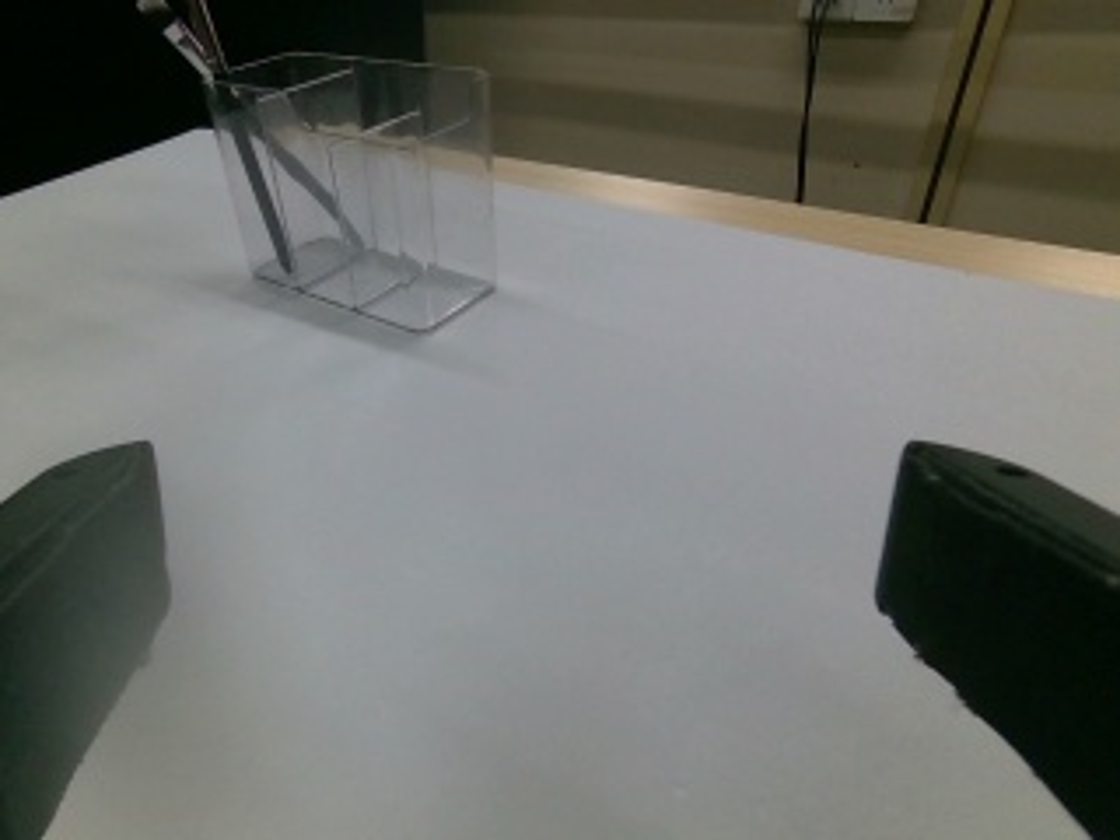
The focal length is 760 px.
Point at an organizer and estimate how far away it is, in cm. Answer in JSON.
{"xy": [369, 257], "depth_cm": 33.4}
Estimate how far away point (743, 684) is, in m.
0.189
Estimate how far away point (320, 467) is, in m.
0.272
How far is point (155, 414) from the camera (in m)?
0.307
